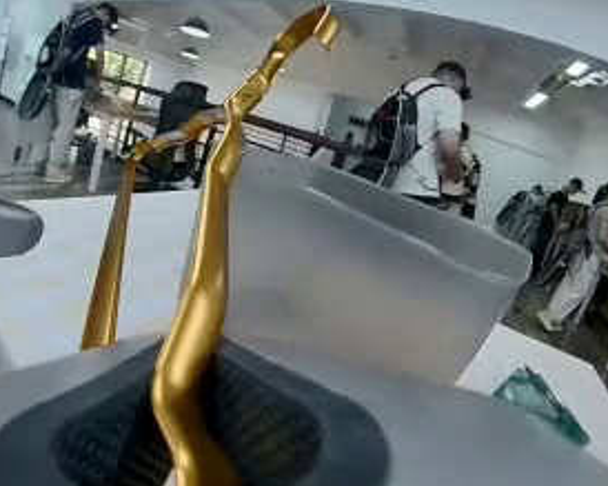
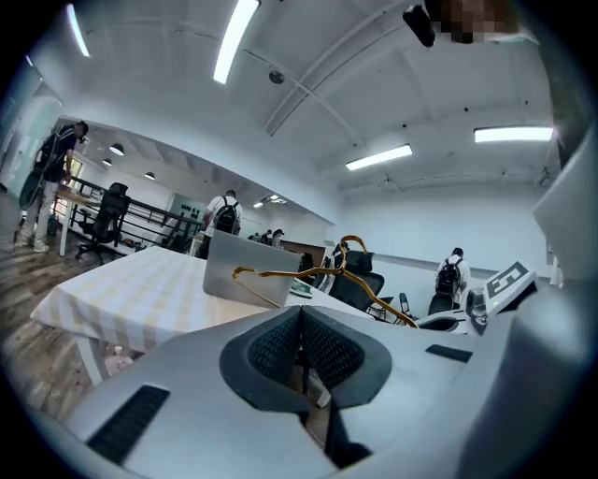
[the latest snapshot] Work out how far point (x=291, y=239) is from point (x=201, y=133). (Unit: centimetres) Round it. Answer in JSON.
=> {"estimate_cm": 489}
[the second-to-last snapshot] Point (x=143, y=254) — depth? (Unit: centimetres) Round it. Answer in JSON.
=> {"estimate_cm": 61}
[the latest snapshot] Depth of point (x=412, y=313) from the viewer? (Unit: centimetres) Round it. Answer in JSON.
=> {"estimate_cm": 249}
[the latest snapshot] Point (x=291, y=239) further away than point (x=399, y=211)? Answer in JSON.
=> {"estimate": true}
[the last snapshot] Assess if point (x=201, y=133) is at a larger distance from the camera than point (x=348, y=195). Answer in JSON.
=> {"estimate": false}
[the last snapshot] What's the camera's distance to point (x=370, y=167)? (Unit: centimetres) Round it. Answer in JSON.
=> {"estimate_cm": 332}
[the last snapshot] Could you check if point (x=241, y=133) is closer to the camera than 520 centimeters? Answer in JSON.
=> {"estimate": true}
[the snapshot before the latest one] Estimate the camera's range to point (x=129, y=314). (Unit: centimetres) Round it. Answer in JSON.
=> {"estimate_cm": 45}
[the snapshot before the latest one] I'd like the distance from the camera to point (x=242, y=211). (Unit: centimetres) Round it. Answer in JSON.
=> {"estimate_cm": 37}
